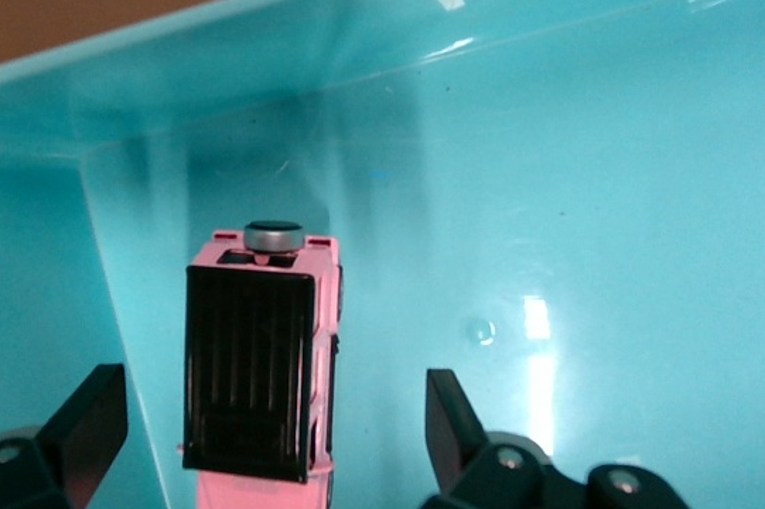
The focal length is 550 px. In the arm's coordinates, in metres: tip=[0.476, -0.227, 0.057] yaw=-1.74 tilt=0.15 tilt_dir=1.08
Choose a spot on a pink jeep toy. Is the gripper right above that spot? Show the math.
Pink jeep toy: at (263, 282)
Going straight down, the gripper lands at: (284, 374)
Offset right in the image ≈ -0.006 m
Offset up in the image ≈ 0.028 m
Image right, in the arm's axes = (cos(yaw), sin(yaw)) = (cos(-1.74), sin(-1.74)) = (-0.168, -0.986)
Image up, in the arm's axes = (-sin(yaw), cos(yaw)) = (0.986, -0.168)
Move = offset right · image right + offset up · image up = -0.006 · (-0.168, -0.986) + 0.028 · (0.986, -0.168) = (0.029, 0.001) m
New position = tip + move = (0.476, -0.227) + (0.029, 0.001) = (0.505, -0.226) m
Length of the move = √(0.029² + 0.001²) = 0.029 m
Lined up (within 0.02 m)? 0.029 ≥ 0.02, so no
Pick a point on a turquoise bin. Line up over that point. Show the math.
Turquoise bin: at (512, 105)
Going straight down, the gripper lands at: (284, 374)
Offset right in the image ≈ 0.080 m
Offset up in the image ≈ 0.086 m
Image right, in the arm's axes = (cos(yaw), sin(yaw)) = (cos(-1.74), sin(-1.74)) = (-0.168, -0.986)
Image up, in the arm's axes = (-sin(yaw), cos(yaw)) = (0.986, -0.168)
Move = offset right · image right + offset up · image up = 0.080 · (-0.168, -0.986) + 0.086 · (0.986, -0.168) = (0.071, -0.093) m
New position = tip + move = (0.476, -0.227) + (0.071, -0.093) = (0.547, -0.320) m
Length of the move = √(0.071² + (-0.093)²) = 0.117 m
Lined up to begin with (within 0.02 m)? 0.117 ≥ 0.02, so no
